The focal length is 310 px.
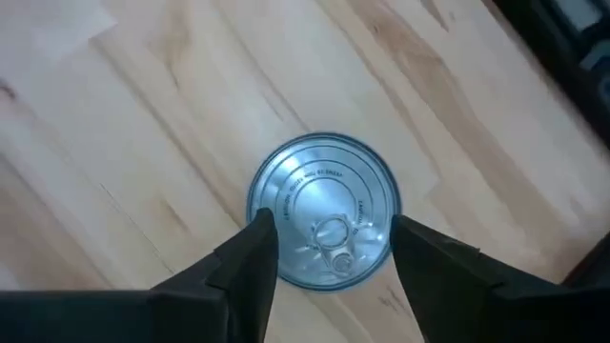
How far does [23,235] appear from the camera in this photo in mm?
174

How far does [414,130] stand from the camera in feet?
0.704

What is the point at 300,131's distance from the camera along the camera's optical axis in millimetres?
203

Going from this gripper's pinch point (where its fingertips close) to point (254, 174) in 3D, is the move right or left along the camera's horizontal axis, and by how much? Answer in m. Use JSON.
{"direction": "left", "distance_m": 0.046}

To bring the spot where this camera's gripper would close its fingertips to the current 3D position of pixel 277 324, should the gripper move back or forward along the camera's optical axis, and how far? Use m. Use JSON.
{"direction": "forward", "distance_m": 0.080}

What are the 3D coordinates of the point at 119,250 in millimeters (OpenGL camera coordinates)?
(-111, -45, -180)

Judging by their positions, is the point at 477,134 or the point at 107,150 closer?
the point at 107,150

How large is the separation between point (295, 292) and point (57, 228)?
0.143 meters

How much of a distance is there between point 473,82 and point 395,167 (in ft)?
0.288

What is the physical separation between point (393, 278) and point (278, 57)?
0.534 feet

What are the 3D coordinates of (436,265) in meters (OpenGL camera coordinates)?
(0.031, -0.023, -0.077)

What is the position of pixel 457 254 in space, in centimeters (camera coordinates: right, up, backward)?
(3.5, -1.9, -7.4)

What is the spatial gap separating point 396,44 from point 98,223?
0.730ft

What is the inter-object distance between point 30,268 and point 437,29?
0.979 feet

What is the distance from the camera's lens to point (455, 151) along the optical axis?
0.217 metres

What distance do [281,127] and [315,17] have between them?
8.0 cm

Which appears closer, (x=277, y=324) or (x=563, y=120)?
(x=277, y=324)

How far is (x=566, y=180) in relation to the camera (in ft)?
0.745

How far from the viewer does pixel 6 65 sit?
181mm

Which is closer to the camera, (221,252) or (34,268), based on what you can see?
(221,252)

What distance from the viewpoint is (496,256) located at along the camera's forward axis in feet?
0.703

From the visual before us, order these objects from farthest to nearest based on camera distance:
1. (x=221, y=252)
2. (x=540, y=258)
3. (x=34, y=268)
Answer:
(x=540, y=258) > (x=34, y=268) > (x=221, y=252)

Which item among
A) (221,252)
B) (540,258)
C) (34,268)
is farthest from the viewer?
(540,258)

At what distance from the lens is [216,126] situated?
196 millimetres

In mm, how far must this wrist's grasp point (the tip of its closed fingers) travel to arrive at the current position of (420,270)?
32

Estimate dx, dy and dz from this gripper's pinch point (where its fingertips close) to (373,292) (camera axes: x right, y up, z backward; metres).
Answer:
(0.030, -0.058, -0.090)

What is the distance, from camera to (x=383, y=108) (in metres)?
0.213
